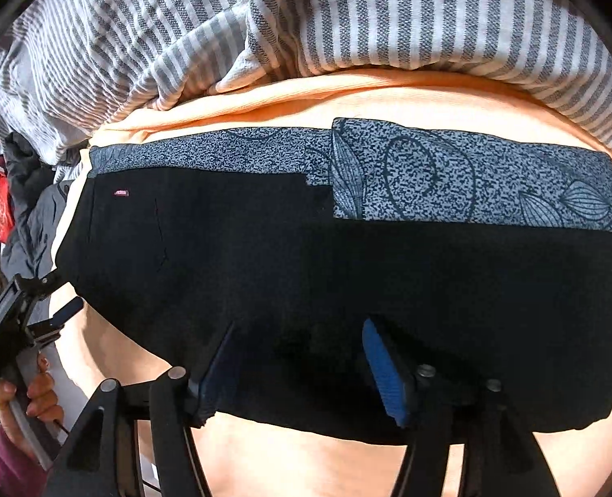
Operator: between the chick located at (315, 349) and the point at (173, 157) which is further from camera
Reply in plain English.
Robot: The camera can't see the chick from here.
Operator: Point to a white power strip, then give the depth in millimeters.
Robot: There isn't a white power strip in this view.
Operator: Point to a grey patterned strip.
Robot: (469, 178)
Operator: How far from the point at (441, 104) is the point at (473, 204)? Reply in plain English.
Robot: Around 89 mm, point to point.
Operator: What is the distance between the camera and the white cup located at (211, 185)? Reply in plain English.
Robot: I can't find the white cup in this picture.
